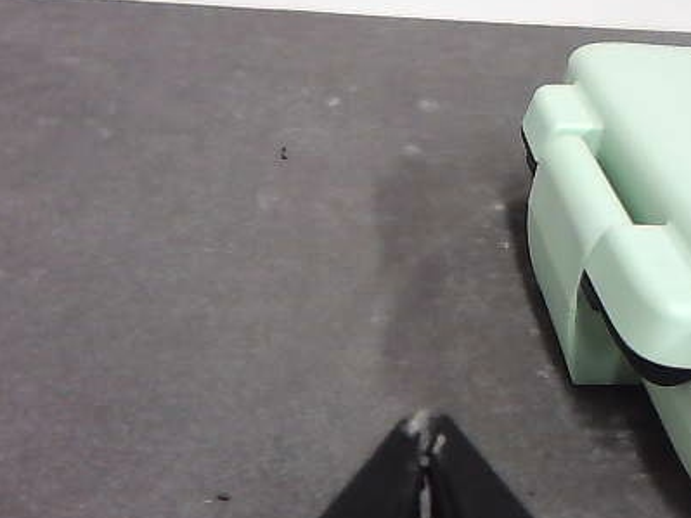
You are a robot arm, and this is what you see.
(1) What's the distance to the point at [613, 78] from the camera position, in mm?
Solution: ~334 millimeters
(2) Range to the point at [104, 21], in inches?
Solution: ~24.6 inches
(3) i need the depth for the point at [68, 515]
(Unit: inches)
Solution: ~9.7 inches
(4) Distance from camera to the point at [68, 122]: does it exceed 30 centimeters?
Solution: Yes
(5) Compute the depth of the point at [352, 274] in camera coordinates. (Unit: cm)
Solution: ~35.4 centimeters
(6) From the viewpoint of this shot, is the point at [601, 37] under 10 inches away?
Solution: No
